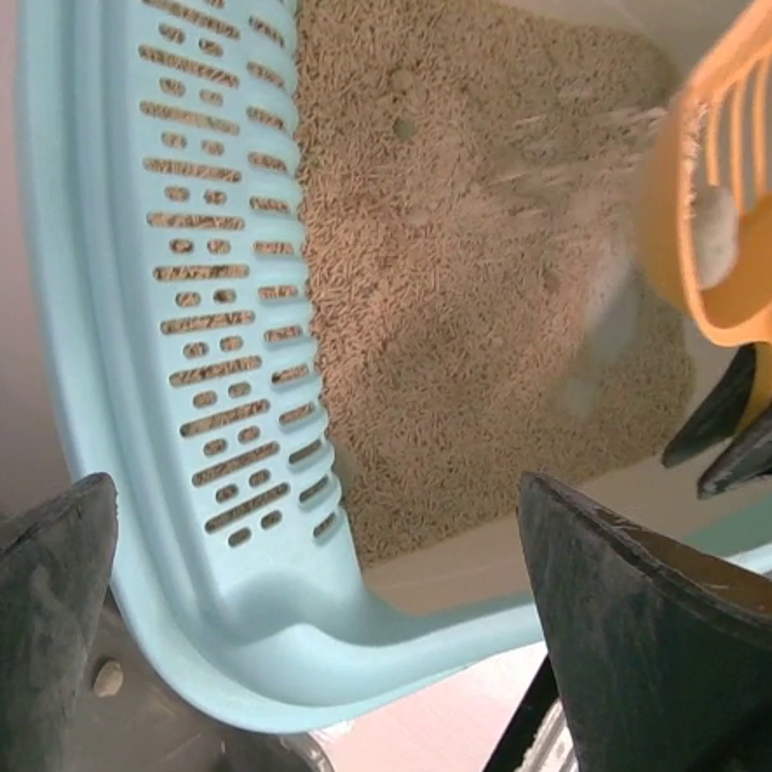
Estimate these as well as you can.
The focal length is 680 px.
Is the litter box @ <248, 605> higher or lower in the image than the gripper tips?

lower

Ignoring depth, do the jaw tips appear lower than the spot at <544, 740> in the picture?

no

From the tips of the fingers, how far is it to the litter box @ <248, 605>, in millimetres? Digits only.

70

